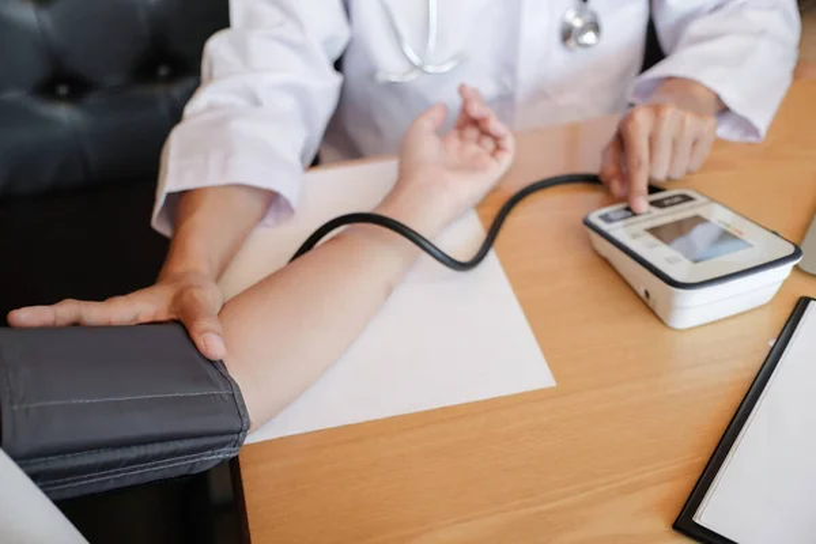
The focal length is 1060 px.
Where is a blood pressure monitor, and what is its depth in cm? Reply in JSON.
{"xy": [692, 257], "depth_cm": 80.2}
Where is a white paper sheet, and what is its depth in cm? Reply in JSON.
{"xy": [412, 323], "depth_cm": 82.3}
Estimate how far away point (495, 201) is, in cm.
94.0
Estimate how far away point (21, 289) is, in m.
1.188
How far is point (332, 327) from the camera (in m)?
0.806
